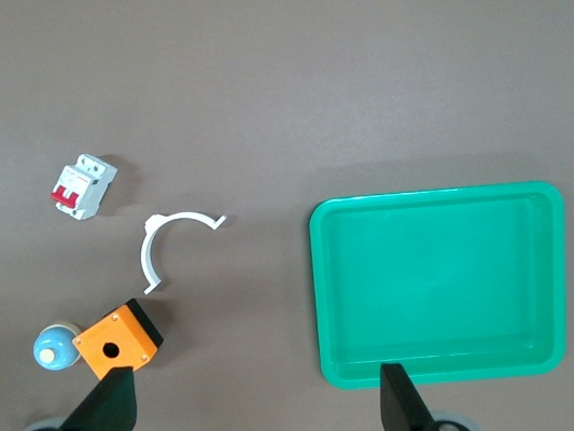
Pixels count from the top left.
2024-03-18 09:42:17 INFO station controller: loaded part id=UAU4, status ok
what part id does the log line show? it shows UAU4
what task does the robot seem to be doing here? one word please sorting
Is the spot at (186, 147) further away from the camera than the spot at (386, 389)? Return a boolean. true
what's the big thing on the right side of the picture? it's a shallow green plastic tray.
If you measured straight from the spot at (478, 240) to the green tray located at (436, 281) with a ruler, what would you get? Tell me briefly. roughly 8.0 cm
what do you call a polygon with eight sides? a polygon with eight sides is called an octagon.
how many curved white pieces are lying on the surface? there is one curved white piece.
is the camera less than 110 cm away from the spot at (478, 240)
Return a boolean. true
